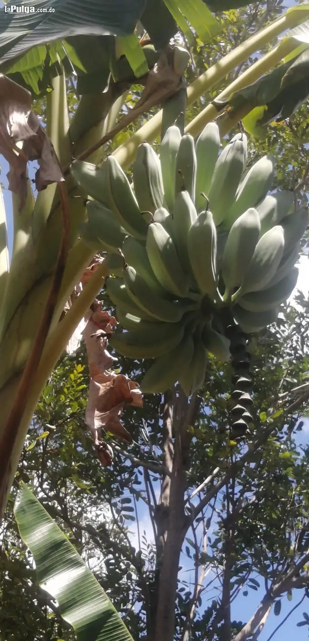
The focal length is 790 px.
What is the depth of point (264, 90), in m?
1.252
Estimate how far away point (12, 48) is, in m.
1.073
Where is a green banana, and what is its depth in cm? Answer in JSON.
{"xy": [227, 177], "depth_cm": 109.8}
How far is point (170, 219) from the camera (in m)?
1.062
